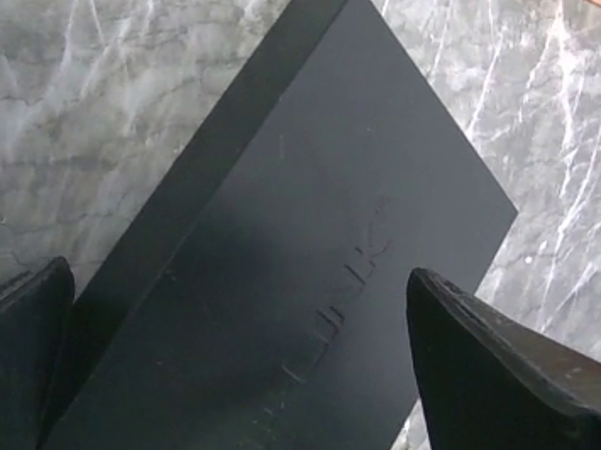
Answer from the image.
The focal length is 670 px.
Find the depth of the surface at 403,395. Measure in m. 0.197
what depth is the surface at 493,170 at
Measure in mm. 250
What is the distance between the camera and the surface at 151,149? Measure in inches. 6.3
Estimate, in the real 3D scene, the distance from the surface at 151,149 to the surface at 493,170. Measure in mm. 140
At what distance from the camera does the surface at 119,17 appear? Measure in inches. 5.9
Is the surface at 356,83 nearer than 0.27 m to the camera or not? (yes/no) yes
